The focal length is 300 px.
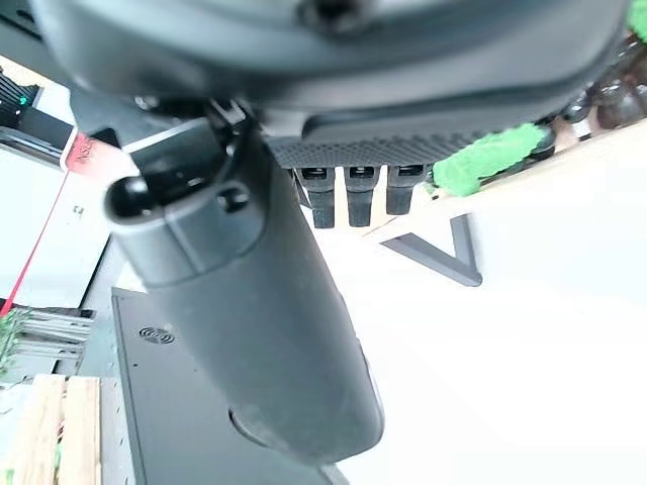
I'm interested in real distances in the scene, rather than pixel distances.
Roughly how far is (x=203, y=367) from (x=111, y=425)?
0.861 meters

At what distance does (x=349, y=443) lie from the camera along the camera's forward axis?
0.086 m

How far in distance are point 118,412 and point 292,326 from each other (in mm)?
780

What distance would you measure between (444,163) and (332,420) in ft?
0.660

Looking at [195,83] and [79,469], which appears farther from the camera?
[79,469]

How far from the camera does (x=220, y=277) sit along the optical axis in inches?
2.20

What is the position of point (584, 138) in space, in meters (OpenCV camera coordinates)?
(0.171, -0.073, 0.196)

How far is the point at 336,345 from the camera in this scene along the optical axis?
0.075 metres

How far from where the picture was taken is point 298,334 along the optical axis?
0.067 m

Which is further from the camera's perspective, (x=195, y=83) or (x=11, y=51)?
(x=11, y=51)

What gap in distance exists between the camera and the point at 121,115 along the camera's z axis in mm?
51

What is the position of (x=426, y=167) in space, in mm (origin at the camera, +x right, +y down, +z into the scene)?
(43, -35, 125)

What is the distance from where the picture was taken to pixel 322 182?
0.453ft

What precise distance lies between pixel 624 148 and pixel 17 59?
1.159ft

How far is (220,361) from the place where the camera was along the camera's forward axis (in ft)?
0.214

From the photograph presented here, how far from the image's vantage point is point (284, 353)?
67 millimetres

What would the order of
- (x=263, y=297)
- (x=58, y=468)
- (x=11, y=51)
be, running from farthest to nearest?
(x=58, y=468), (x=11, y=51), (x=263, y=297)

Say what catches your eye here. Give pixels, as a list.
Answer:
- green leaf (487, 157)
